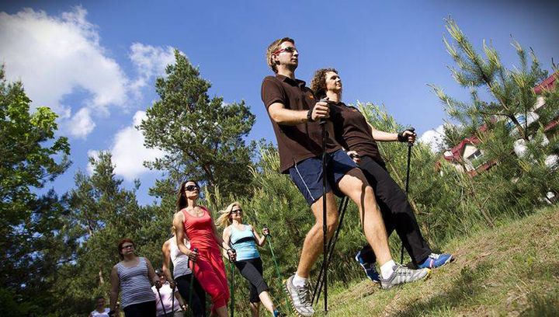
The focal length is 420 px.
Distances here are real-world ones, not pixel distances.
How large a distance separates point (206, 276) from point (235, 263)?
1159mm

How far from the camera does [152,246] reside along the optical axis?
22547 millimetres

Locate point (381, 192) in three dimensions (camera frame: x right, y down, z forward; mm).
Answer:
(966, 320, 3949)

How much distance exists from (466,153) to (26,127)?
14367mm

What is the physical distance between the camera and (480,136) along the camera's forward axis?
7.19 metres

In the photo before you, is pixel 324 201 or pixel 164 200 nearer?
pixel 324 201

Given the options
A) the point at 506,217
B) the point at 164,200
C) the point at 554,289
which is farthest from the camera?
the point at 164,200

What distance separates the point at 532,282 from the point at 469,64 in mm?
6007

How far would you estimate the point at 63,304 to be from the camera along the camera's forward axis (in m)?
15.1

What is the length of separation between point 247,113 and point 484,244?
20.4 meters

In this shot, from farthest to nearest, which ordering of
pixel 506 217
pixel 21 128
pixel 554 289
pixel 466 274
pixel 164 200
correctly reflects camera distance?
1. pixel 164 200
2. pixel 21 128
3. pixel 506 217
4. pixel 466 274
5. pixel 554 289

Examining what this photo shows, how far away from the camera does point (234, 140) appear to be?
22656 mm

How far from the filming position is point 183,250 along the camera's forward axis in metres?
4.53

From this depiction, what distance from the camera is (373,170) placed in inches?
158

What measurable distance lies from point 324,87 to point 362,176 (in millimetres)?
1491

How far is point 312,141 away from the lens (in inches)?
125

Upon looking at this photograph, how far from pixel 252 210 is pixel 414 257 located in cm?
611

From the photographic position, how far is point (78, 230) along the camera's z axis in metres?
27.7

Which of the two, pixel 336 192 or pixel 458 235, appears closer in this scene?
pixel 336 192

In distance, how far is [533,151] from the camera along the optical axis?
6641 millimetres

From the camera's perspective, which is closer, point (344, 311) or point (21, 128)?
point (344, 311)

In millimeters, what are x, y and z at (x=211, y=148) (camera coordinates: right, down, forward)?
(-3692, -570, 22688)

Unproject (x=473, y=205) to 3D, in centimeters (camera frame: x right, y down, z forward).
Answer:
(342, 83, 735)
